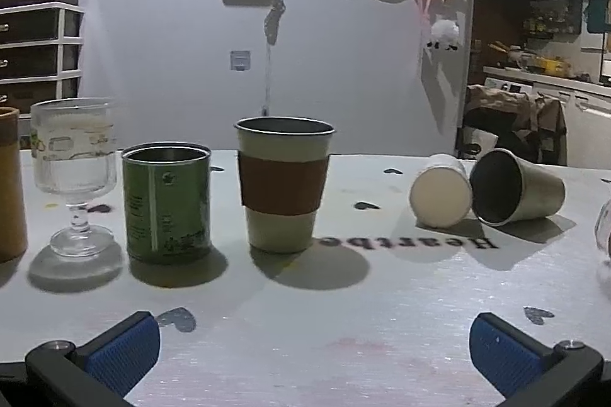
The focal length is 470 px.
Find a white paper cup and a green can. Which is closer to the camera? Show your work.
White paper cup: pixel (441, 190), depth ≈ 46.1 cm
Green can: pixel (167, 210), depth ≈ 34.7 cm
Comparison: 34.7 < 46.1
Closer to the camera: green can
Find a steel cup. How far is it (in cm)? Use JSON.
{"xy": [517, 188], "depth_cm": 48.8}
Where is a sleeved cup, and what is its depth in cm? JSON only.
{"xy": [283, 182], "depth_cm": 37.1}
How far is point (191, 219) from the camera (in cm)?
36.1
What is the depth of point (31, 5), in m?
0.939
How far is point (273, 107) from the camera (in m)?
1.325
